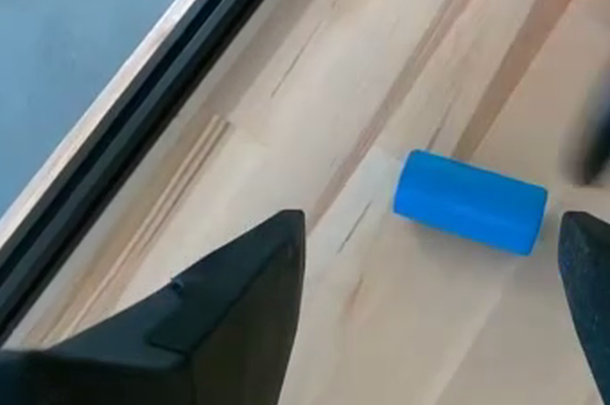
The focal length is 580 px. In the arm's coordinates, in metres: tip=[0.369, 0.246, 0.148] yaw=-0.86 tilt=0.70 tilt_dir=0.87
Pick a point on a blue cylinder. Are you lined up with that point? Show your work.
Blue cylinder: at (470, 201)
Spot straight below the gripper: (461, 302)
Error right in the picture ~ 0.006 m
Error up in the picture ~ 0.039 m
Picture right, in the arm's axes = (cos(yaw), sin(yaw)) = (cos(-0.86), sin(-0.86)) = (0.652, -0.758)
Picture up, in the arm's axes = (-sin(yaw), cos(yaw)) = (0.758, 0.652)
Move = error right * picture right + error up * picture up = 0.006 * (0.652, -0.758) + 0.039 * (0.758, 0.652) = (0.033, 0.021) m
Goal = tip + move = (0.369, 0.246) + (0.033, 0.021) = (0.402, 0.267) m
Length of the move = sqrt(0.033**2 + 0.021**2) = 0.039 m
Lined up (within 0.02 m)? 0.039 >= 0.02, so no
